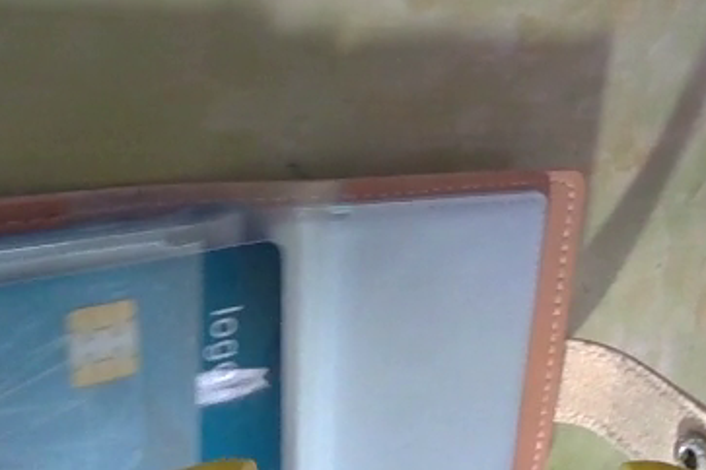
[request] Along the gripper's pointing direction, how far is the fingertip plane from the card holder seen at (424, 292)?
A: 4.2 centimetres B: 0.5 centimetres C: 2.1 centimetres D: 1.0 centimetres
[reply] A
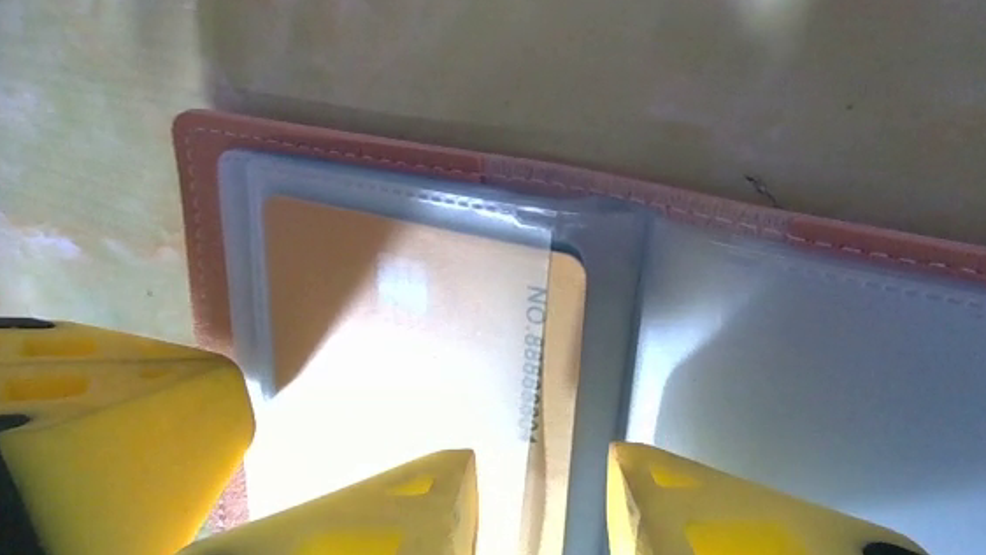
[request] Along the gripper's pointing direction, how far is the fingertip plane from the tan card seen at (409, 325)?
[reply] 1.6 centimetres
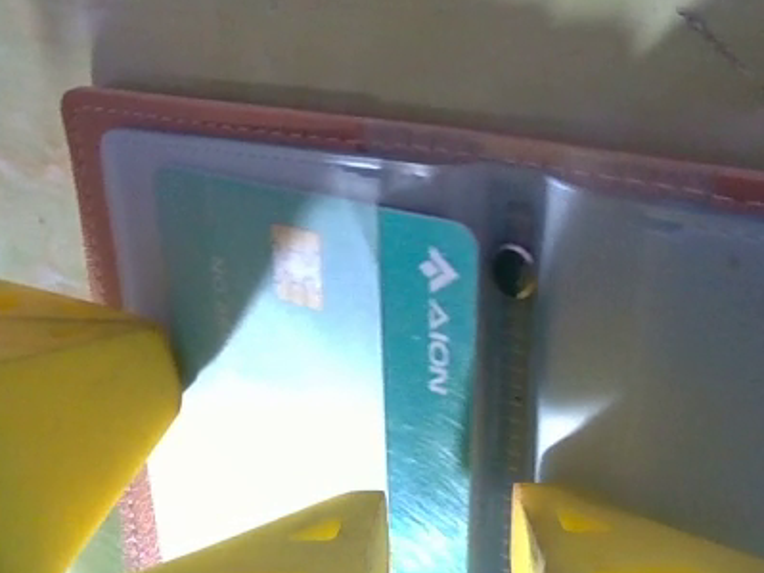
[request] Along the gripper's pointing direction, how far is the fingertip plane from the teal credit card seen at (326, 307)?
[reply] 1.7 centimetres
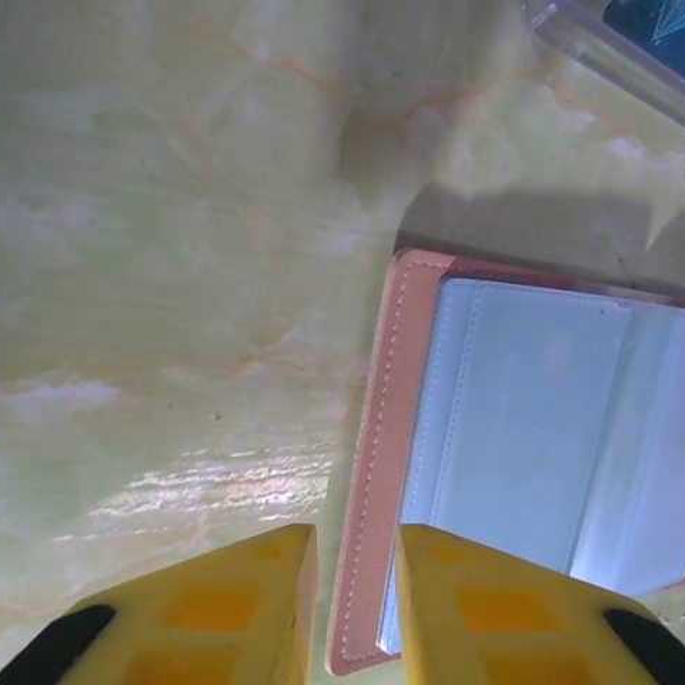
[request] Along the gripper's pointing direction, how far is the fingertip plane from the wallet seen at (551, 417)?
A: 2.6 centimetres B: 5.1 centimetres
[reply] B
